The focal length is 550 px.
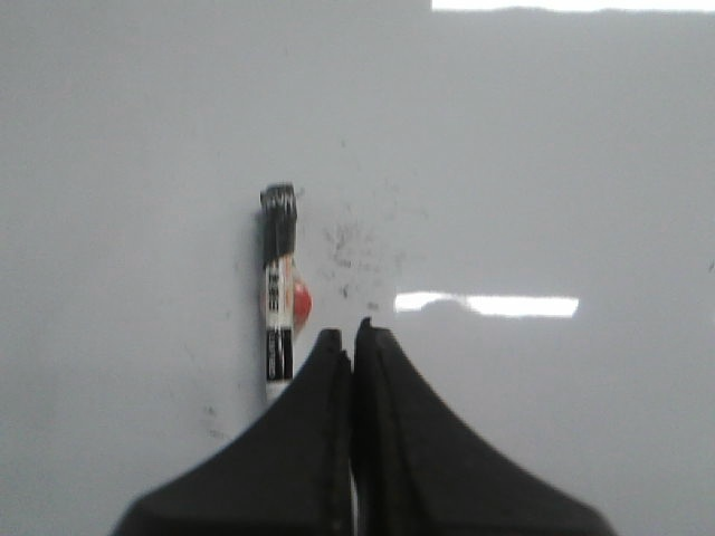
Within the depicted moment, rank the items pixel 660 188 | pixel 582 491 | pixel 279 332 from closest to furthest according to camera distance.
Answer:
pixel 279 332
pixel 582 491
pixel 660 188

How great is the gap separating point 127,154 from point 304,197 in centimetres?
11.4

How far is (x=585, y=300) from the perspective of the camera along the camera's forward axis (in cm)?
34.3

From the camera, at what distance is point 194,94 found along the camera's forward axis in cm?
35.3

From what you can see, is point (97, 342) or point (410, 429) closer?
point (410, 429)

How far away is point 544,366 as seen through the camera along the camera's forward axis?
13.30 inches

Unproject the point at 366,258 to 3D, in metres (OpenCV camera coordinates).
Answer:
(0.005, 0.009, 0.337)

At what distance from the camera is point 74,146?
13.64 inches

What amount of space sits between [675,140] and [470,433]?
34.8cm

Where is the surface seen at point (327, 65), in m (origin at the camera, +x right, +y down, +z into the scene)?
(-0.020, -0.116, 0.357)

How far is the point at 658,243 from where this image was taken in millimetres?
348

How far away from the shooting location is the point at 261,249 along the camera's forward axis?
0.337m

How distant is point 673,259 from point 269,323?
0.828ft

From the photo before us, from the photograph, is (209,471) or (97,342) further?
(97,342)

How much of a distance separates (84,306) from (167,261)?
54mm

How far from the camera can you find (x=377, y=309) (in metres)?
0.333

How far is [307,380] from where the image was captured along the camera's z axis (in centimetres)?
9.8

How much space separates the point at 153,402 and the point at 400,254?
0.171m

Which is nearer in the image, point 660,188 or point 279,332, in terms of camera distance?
point 279,332

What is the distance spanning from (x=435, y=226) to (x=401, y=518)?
11.23 inches

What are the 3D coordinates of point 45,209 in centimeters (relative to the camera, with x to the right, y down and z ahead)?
(-19.3, -2.1, 34.0)

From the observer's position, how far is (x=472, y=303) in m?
0.337

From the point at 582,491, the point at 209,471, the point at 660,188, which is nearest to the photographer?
the point at 209,471
